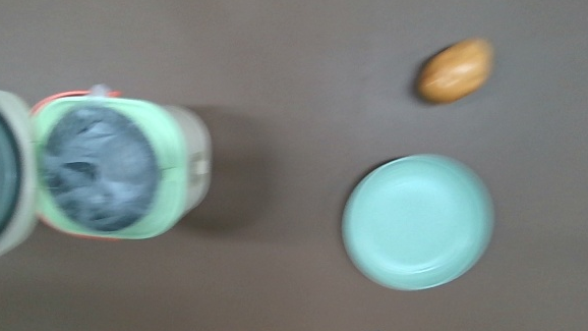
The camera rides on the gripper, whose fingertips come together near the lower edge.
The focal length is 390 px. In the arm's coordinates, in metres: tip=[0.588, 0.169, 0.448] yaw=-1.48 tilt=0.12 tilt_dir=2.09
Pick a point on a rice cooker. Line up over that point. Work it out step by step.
Rice cooker: pixel (175, 168)
Going straight down, the gripper lands at: (302, 177)
Offset right in the picture ≈ -0.134 m
Offset up in the picture ≈ 0.033 m
Picture right, in the arm's axes = (cos(yaw), sin(yaw)) = (cos(-1.48), sin(-1.48)) = (0.091, -0.996)
Picture up, in the arm's axes = (-sin(yaw), cos(yaw)) = (0.996, 0.091)
Move = offset right · picture right + offset up · picture up = -0.134 · (0.091, -0.996) + 0.033 · (0.996, 0.091) = (0.021, 0.136) m
Target = tip + move = (0.588, 0.169) + (0.021, 0.136) = (0.609, 0.305) m
Distance to move = √(0.021² + 0.136²) = 0.138 m
Lined up already (within 0.02 m)? 0.138 ≥ 0.02, so no
